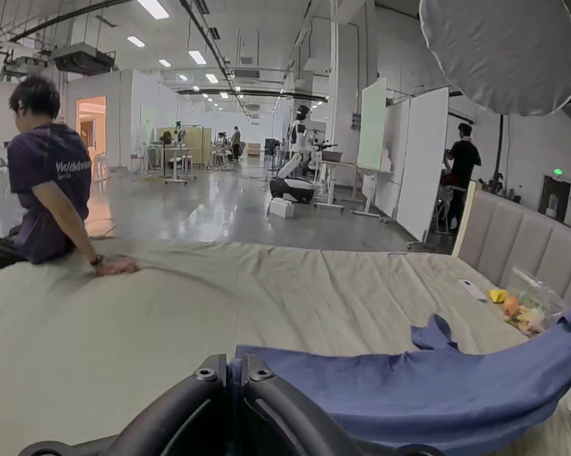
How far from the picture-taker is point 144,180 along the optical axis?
17.006 feet

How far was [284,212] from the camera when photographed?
326.9 centimetres

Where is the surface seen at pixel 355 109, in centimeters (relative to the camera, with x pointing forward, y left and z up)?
(549.1, -165.8, 267.0)

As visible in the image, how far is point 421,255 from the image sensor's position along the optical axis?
1.157 metres

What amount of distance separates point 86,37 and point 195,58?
305.9cm

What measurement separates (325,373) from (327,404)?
0.227 ft

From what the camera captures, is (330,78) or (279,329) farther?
(330,78)

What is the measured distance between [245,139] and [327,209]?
12.672 feet

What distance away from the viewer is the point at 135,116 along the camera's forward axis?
18.728 feet

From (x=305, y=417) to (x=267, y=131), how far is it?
7.325 meters

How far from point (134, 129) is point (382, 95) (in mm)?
5832

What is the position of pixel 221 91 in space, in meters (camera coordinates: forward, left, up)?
(6.422, 1.595, 3.795)

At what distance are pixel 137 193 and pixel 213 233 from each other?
2.400m

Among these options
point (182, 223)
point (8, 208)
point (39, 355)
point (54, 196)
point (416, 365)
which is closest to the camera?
point (39, 355)

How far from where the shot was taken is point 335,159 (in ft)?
13.508

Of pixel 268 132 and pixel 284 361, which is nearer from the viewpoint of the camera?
pixel 284 361

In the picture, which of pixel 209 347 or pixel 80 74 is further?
pixel 80 74

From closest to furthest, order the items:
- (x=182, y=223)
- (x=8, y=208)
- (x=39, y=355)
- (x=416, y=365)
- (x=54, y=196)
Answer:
(x=39, y=355), (x=416, y=365), (x=54, y=196), (x=8, y=208), (x=182, y=223)

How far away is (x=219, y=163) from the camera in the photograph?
6.717m

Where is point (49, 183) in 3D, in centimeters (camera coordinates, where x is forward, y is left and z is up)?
(54.1, 68.0, 14.7)

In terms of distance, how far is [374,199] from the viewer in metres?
4.444

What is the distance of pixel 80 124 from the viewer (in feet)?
17.289

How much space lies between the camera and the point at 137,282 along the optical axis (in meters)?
0.662
